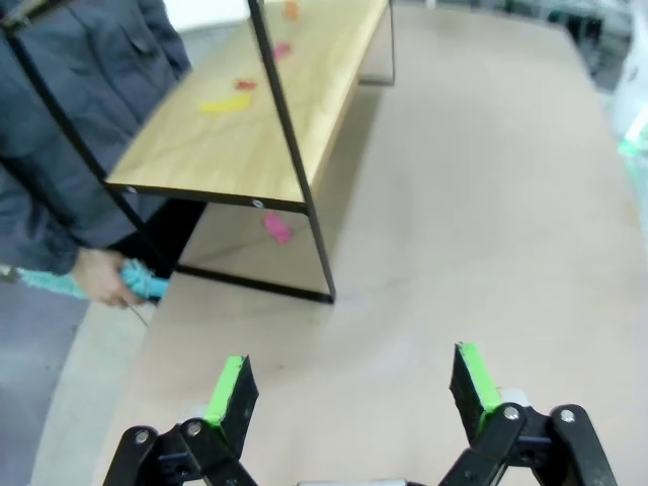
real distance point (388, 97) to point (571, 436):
22.2 inches
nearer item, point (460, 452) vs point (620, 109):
point (460, 452)
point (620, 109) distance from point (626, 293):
22.1 inches
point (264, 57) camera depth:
6.1 inches
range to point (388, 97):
21.8 inches
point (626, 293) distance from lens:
13.0 inches
